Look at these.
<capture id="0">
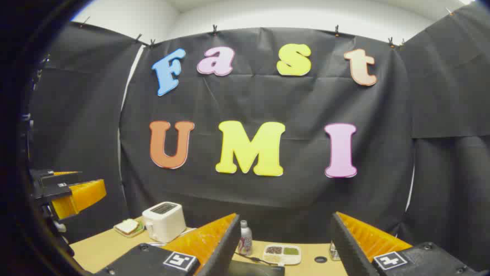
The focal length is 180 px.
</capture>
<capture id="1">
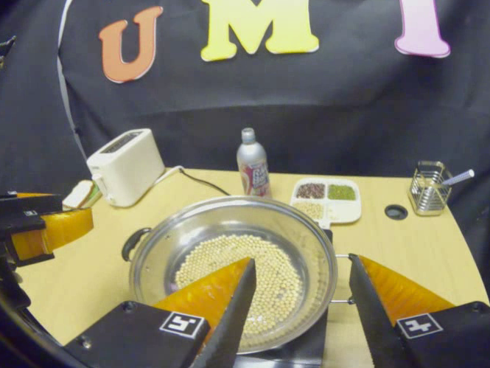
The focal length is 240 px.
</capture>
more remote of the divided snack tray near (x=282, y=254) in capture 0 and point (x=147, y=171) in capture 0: point (x=147, y=171) in capture 0
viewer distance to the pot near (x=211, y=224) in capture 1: 38.7 cm
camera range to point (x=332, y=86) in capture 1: 55.8 cm
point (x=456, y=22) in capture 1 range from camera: 29.4 cm
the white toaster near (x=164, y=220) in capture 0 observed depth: 65.3 cm
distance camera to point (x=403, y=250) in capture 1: 34.9 cm
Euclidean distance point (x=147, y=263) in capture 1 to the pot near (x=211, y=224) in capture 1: 13.1 cm
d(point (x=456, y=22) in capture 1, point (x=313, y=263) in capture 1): 77.6 cm
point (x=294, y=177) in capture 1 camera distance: 64.4 cm
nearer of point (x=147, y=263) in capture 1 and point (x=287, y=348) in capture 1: point (x=287, y=348) in capture 1
